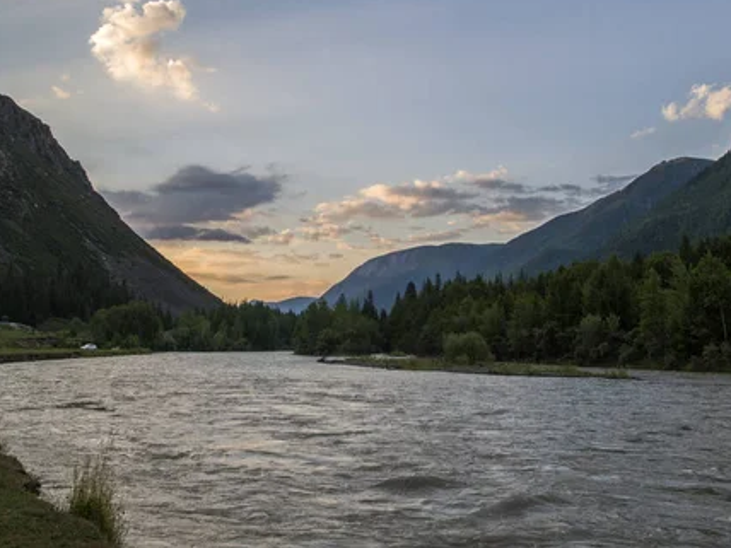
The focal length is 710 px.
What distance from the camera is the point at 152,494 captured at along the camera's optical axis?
21.9m

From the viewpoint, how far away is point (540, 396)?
207 feet

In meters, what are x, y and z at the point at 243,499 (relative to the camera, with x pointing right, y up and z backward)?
(-3.83, -7.05, -21.91)

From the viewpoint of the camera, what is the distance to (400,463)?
94.0ft

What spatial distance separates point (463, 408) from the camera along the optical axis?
169 ft

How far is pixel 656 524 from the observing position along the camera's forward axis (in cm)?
2018

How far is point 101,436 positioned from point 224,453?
7759 millimetres

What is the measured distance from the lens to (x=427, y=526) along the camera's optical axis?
19399 millimetres

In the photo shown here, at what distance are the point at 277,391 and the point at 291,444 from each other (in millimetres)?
33912

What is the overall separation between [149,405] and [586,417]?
30.2 meters

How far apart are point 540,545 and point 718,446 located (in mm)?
20065

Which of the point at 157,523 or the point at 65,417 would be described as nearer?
the point at 157,523

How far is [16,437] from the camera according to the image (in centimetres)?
3207

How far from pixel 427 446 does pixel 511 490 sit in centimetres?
934

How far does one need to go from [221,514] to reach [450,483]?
341 inches

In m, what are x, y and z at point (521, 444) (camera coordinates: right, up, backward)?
(7.43, -8.20, -34.56)

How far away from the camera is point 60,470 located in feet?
80.4

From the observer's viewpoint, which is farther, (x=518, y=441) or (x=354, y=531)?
(x=518, y=441)

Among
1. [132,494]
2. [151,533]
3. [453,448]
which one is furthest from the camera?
[453,448]

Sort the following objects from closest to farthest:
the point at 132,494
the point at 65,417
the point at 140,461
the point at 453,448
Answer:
the point at 132,494, the point at 140,461, the point at 453,448, the point at 65,417

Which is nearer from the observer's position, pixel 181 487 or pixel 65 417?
pixel 181 487

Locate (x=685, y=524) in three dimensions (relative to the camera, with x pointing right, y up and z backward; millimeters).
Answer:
(8773, -6916, -20204)

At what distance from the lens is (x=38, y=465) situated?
25303 mm
